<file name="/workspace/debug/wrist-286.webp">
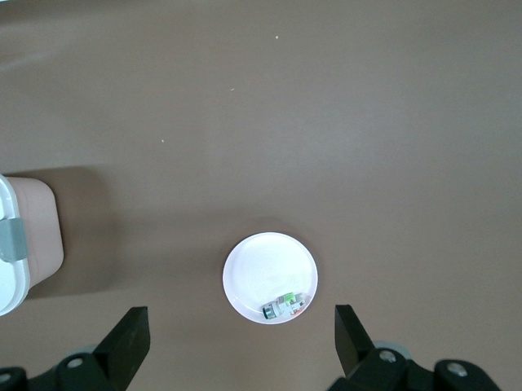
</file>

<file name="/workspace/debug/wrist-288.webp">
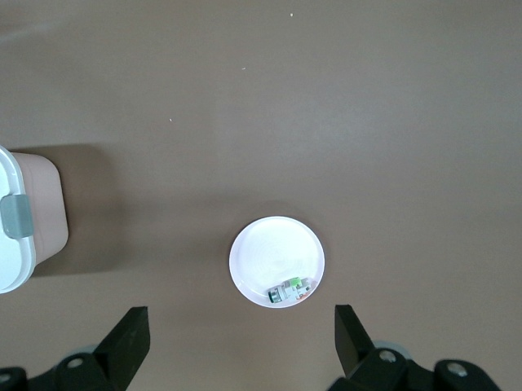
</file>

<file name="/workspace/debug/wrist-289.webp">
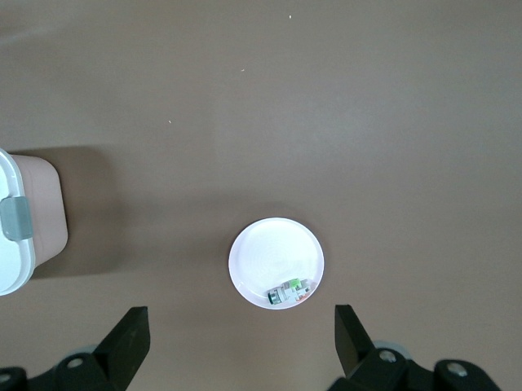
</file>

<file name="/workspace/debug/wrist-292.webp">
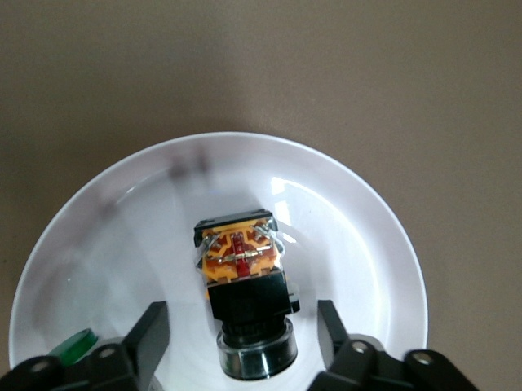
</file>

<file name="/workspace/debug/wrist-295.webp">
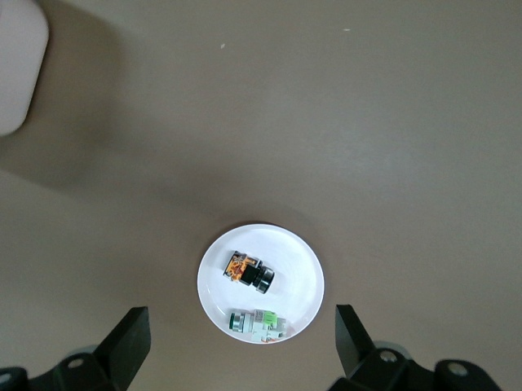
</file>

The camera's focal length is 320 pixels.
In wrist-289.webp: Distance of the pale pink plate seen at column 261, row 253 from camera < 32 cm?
No.

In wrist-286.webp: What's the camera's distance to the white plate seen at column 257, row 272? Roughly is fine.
62 cm.

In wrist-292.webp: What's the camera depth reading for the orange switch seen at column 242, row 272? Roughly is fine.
13 cm.

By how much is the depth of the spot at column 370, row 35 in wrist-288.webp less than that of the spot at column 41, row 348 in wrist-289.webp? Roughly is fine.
9 cm.

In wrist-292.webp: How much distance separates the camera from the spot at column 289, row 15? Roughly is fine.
15 cm.

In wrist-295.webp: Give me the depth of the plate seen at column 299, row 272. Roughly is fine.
46 cm.

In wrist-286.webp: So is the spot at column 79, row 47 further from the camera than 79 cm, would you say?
No.

